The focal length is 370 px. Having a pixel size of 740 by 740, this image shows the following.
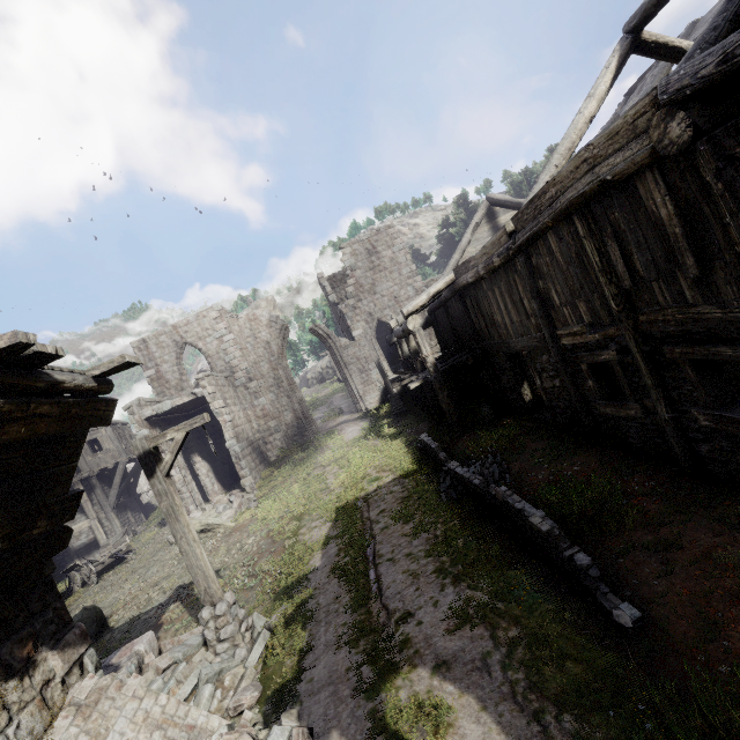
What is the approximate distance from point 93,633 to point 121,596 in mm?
2477

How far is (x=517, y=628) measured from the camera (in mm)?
5129

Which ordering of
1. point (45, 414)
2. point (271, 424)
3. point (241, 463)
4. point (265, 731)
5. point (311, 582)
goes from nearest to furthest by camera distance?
point (45, 414) → point (265, 731) → point (311, 582) → point (241, 463) → point (271, 424)

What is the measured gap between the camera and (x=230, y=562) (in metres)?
12.0

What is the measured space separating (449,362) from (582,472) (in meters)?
6.93

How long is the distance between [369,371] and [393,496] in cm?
1471

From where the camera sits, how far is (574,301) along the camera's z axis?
7910mm

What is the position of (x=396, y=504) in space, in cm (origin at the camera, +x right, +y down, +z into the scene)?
(73, 377, 1035)

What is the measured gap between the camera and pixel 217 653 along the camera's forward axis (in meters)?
6.98

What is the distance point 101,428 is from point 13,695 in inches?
992

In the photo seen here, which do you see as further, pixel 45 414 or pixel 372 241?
pixel 372 241

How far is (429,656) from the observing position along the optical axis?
209 inches

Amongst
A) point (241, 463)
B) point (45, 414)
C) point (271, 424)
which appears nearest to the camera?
point (45, 414)

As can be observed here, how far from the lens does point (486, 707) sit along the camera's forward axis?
14.1 feet

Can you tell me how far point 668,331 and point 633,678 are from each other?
15.9 ft

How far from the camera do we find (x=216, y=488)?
871 inches

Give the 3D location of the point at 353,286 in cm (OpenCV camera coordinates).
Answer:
(-115, -574, 2534)

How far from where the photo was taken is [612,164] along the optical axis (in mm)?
5641

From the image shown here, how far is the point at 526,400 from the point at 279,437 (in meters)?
16.4

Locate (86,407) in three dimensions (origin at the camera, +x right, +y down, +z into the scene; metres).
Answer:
(-4.13, 0.55, 5.38)

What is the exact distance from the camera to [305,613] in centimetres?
731

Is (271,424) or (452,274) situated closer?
(452,274)

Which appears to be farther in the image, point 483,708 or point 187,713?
point 187,713
